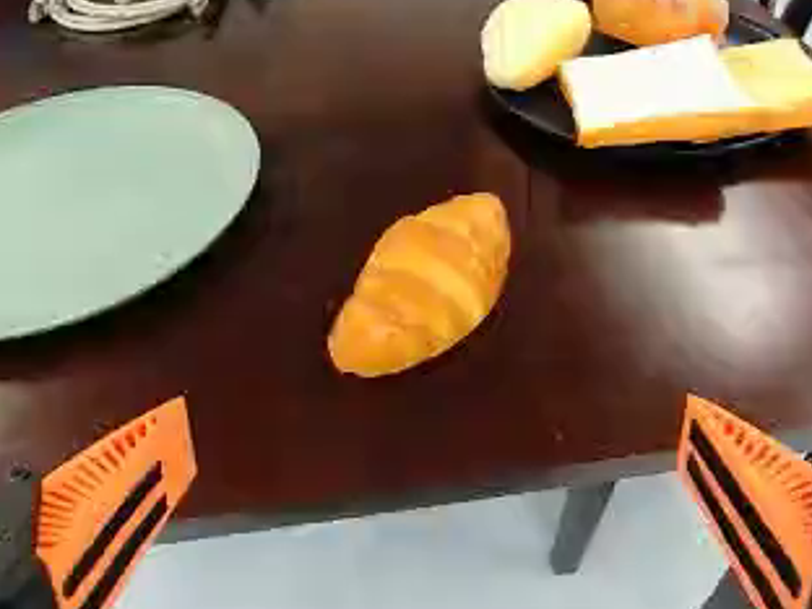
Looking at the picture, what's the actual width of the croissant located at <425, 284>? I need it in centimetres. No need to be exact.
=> 7 centimetres
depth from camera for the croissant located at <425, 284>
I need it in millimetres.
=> 301 millimetres
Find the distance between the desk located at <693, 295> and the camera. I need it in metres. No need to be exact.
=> 0.34 metres
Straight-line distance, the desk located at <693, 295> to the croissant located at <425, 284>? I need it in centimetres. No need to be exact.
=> 15 centimetres
